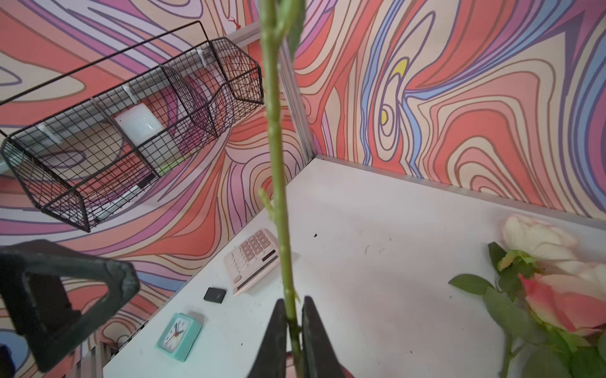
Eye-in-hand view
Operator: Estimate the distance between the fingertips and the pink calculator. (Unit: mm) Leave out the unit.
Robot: 394
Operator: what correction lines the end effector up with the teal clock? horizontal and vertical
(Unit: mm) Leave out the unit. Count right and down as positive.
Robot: [-209, 320]
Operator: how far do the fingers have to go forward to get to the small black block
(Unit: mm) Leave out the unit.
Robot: 252
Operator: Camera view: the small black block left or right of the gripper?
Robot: left
